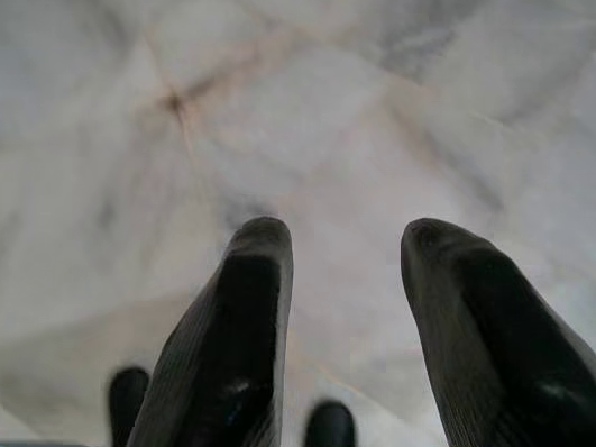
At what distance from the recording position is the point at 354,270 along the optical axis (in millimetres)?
677

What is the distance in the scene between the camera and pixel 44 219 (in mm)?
752

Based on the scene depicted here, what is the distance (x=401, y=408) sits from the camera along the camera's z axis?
0.627 meters

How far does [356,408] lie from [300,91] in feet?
1.648

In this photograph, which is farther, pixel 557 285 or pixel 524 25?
pixel 524 25

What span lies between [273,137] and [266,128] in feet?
0.068

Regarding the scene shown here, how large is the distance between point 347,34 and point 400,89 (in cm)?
14.2

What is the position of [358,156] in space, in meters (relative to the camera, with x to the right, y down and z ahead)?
(0.096, -0.107, 0.726)

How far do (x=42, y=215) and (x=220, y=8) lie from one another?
0.485 metres

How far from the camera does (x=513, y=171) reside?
0.720 m

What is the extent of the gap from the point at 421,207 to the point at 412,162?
7.6cm

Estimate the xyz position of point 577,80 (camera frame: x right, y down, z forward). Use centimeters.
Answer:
(48.4, -24.8, 79.5)

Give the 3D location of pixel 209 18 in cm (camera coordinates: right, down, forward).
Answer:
(-16.2, -37.5, 80.9)

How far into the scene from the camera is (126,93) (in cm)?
78.5

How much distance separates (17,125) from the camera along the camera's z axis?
31.12 inches

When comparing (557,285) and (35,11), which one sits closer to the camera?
(557,285)

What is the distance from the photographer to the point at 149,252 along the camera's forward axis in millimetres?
700

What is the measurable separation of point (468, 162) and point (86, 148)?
63.8 centimetres

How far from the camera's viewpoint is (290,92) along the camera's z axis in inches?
30.33

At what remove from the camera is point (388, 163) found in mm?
720
